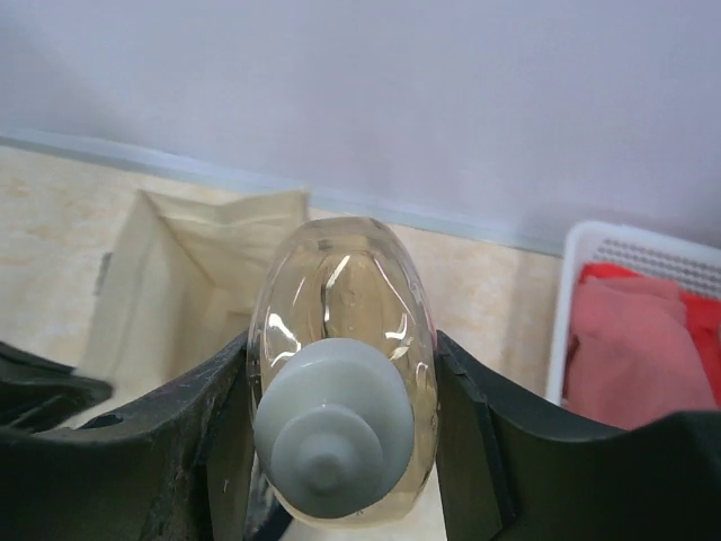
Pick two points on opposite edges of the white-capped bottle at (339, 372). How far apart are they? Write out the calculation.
Actual span ≈ 5.1 cm
Edges: (249, 375), (433, 369)
Span in pixels = √((433 - 249)² + (375 - 369)²) = 184 px
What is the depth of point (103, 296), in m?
0.306
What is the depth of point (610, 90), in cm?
43.5
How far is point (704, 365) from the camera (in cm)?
52.4
